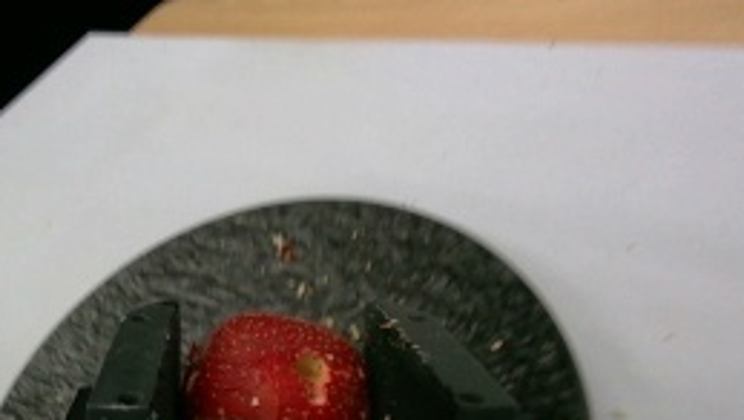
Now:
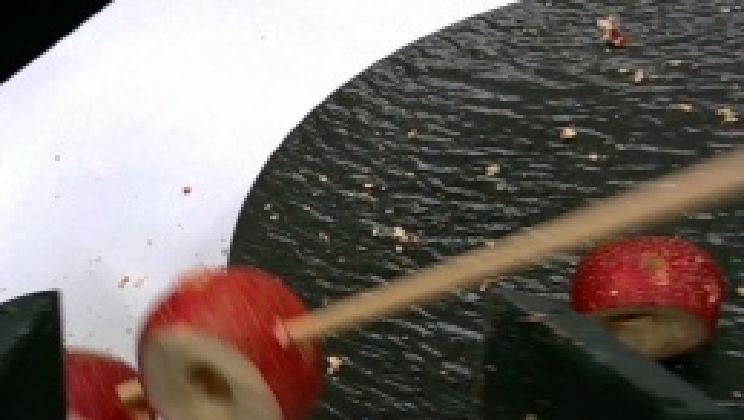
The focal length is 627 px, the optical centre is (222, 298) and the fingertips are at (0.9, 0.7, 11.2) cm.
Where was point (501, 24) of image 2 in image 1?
[207, 233]
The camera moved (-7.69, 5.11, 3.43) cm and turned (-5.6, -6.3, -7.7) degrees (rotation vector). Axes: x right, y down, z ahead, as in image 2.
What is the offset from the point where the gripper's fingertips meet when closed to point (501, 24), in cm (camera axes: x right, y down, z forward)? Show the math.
Match in image 1: (207, 233)
Lens distortion: small
Corrected for the turn = (207, 233) rotated by (5.6, 6.3, 7.7) degrees = (289, 173)
Disparity in x = 289 − 501 = -212 px
Pixels from centre = 289 − 222 = 67 px
Depth = (focal length × move right − pixels from centre × move ahead) / disparity = (627 × (-7.69) − 67 × 3.43) / (-212) = (-4821.63 − 229.81) / (-212) = -5051.44 / (-212) = 23.8 cm
Right of the camera = (x − centre x) × depth / focal length = (501 − 222) × 23.8 / 627 = 10.6 cm
Down from the camera = (y − centre y) × depth / focal length = (24 − 298) × 23.8 / 627 = -10.4 cm
From the fingertips = (right, down, depth) − fingertips = (10.6, -10.4, 23.8) − (0.9, 0.7, 11.2) = (9.7, -11.1, 12.6) cm
Is that point where the fingertips would close? no
